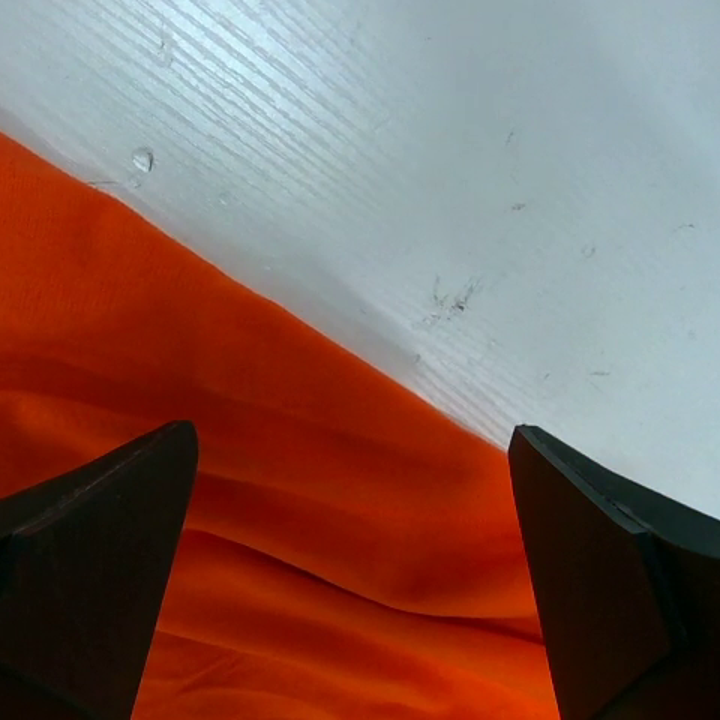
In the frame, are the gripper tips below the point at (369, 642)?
No.

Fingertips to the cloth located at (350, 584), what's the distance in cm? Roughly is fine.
Close to 6 centimetres.

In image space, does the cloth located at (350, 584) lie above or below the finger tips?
The cloth located at (350, 584) appears below the finger tips in the picture.

